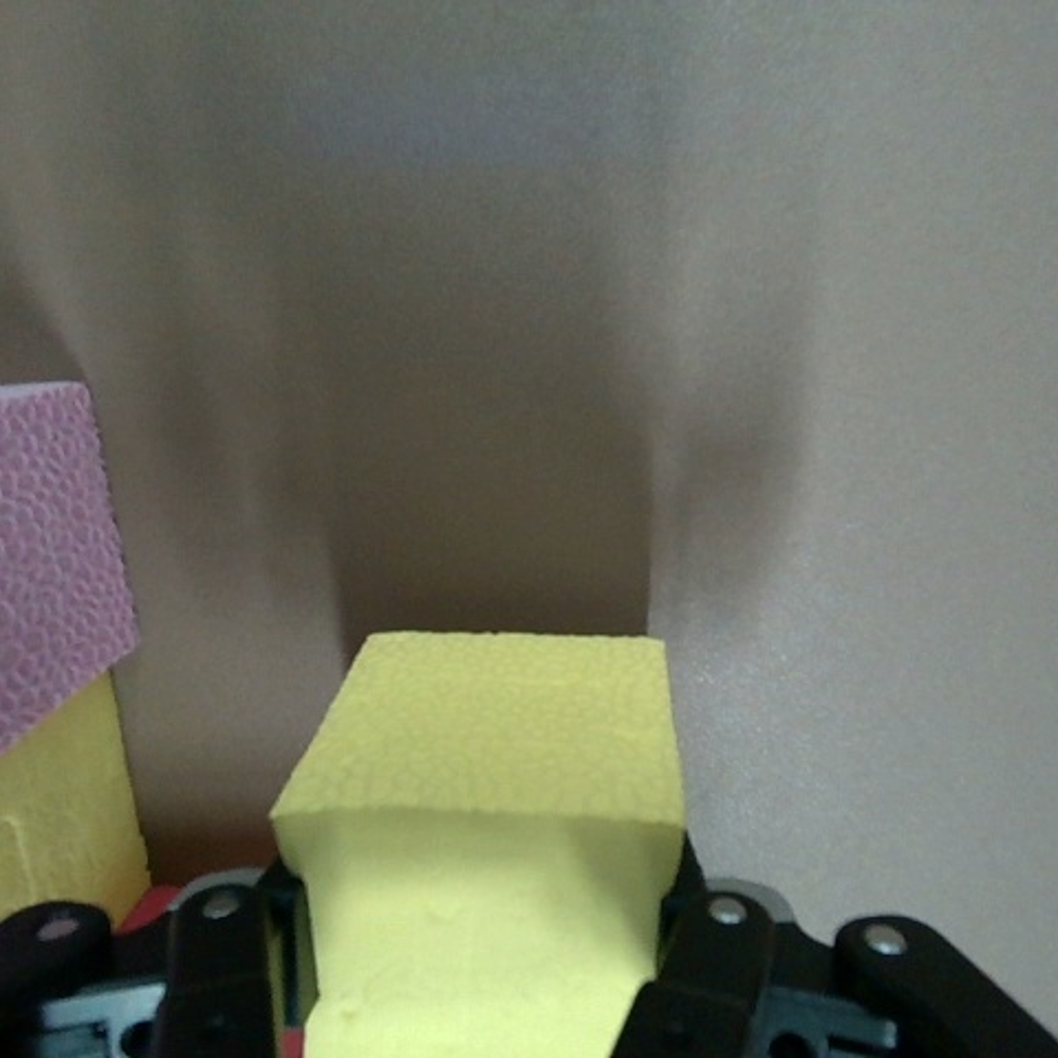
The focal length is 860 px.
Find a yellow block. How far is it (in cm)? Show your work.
Position in the image: (481, 810)
Opposite edges: (281, 845), (679, 845)
Span in pixels = 679 − 281 = 398 px
Real span ≈ 5.6 cm
Distance = focal length × real span / span in pixels = 860 × 5.6 / 398 = 12.1 cm
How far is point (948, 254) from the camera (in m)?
0.159
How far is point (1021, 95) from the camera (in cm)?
15.0
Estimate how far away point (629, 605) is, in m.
0.183
